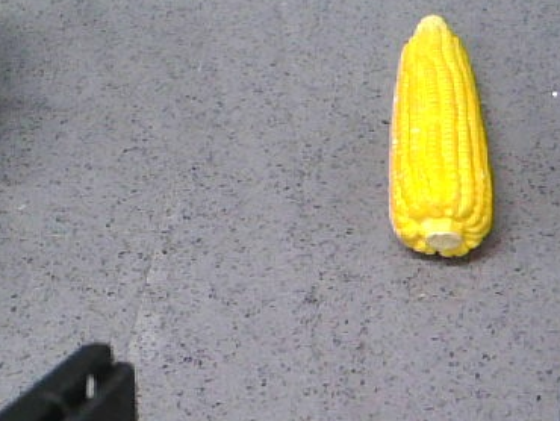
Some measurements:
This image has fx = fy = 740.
What advance is still needed to bring the fingertips level with the corn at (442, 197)? -> ~23.0 cm.
Which way must you shift to be aligned with the corn: left or right? -> Right.
